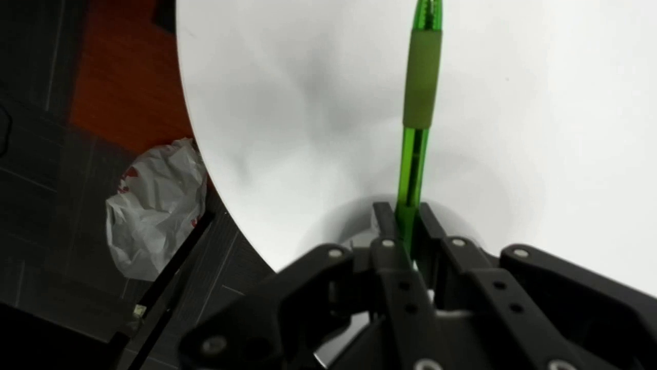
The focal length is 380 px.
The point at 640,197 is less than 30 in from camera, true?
Yes
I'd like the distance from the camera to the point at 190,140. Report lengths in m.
Roughly 1.101 m
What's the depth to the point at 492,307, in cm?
Roughly 8.9 cm
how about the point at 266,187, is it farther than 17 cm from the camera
Yes
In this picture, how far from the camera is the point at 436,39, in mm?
Roughly 126 mm
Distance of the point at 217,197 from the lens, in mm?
Roughly 1224 mm
